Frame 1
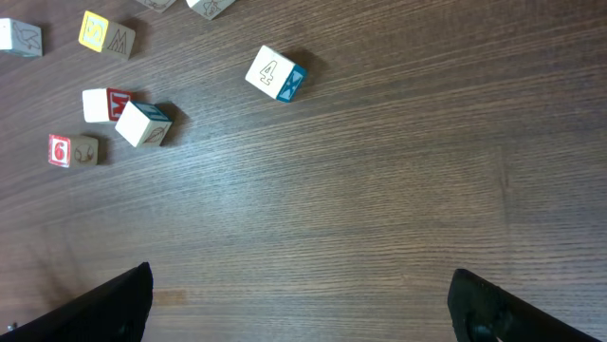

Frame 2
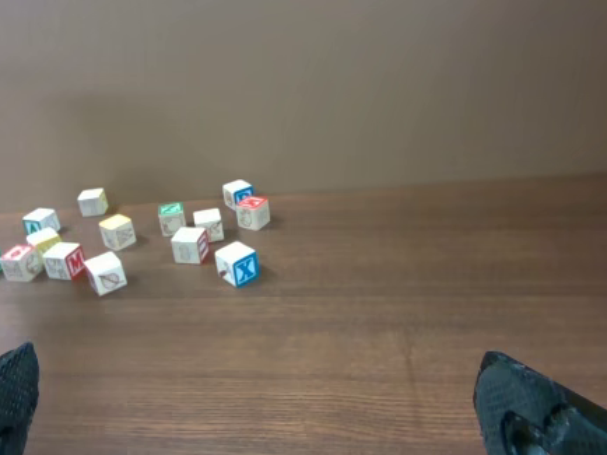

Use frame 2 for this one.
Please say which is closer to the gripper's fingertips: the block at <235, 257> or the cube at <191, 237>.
block
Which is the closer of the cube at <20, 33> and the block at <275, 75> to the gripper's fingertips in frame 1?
block
